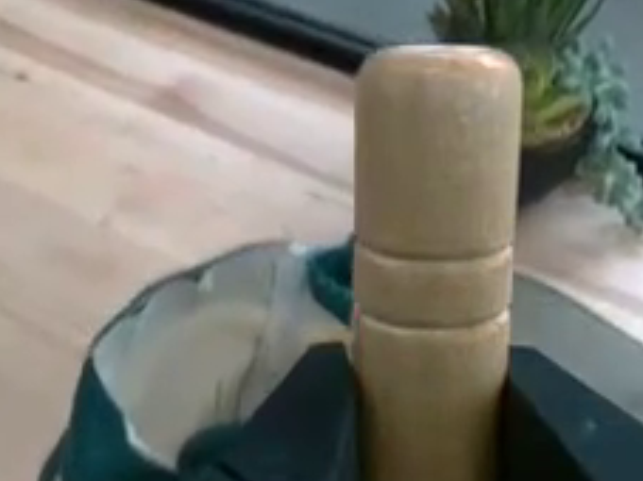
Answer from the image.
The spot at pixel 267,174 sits 48.5 centimetres from the camera.
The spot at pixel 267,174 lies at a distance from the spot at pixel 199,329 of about 26.0 centimetres.
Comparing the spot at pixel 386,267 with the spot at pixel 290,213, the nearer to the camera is the spot at pixel 386,267.
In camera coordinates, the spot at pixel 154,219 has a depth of 45.4 centimetres.
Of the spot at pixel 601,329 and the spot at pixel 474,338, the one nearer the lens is the spot at pixel 474,338.
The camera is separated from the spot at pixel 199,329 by 23.1 centimetres.
